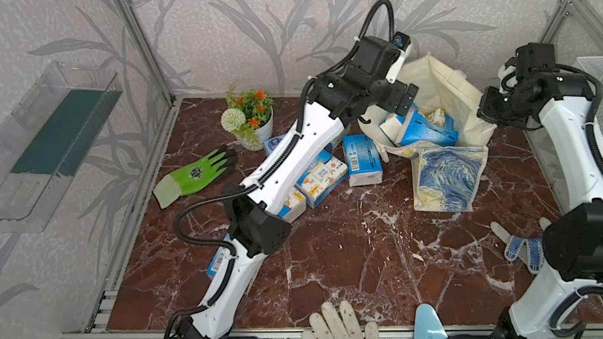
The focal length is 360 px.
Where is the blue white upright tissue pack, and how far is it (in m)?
(362, 158), 0.978 m
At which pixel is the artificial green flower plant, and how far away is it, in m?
(245, 113), 0.989 m
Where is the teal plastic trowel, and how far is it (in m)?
(430, 336), 0.774 m
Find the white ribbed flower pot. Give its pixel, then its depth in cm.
(254, 140), 96.7 cm
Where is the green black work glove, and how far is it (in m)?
(220, 166), 1.032 m
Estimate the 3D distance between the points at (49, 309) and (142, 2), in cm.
76.6
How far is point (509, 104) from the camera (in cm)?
71.6
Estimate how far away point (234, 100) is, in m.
1.008
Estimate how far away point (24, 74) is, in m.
0.688
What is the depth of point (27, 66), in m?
0.693
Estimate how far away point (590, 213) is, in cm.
46.0
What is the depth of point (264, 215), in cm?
52.4
